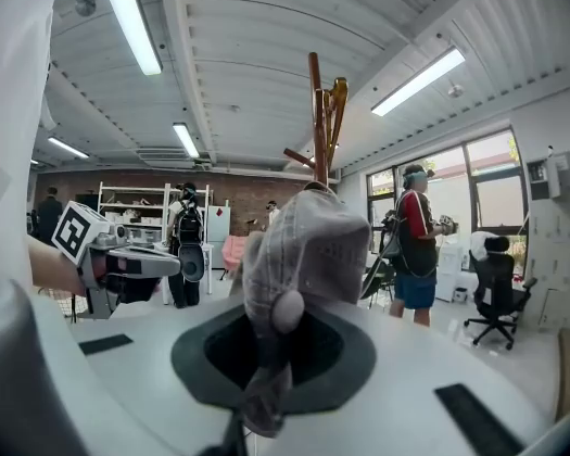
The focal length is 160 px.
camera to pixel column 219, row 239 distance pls 3759 mm.
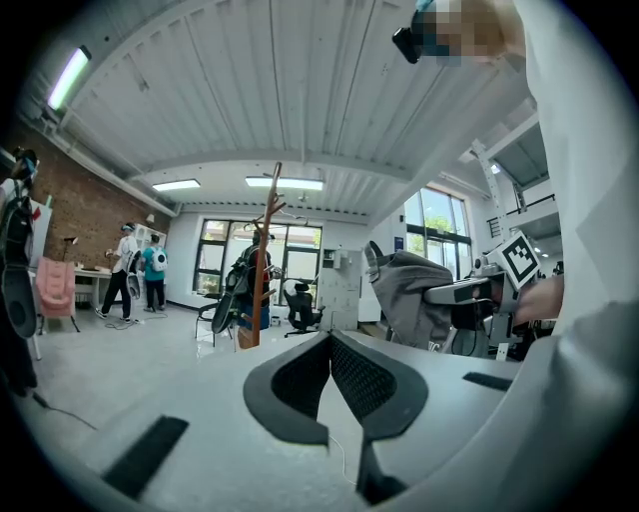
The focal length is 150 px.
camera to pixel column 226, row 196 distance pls 3226 mm.
